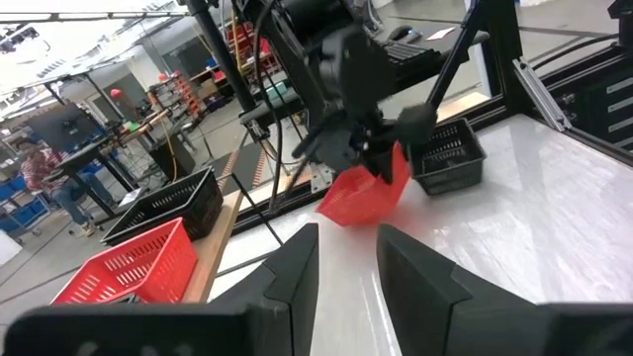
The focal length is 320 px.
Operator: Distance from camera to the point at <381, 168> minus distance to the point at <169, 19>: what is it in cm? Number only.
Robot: -406.6
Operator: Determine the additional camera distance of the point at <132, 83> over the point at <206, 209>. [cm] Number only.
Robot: 407.1
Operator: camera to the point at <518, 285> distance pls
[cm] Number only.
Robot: 35.3
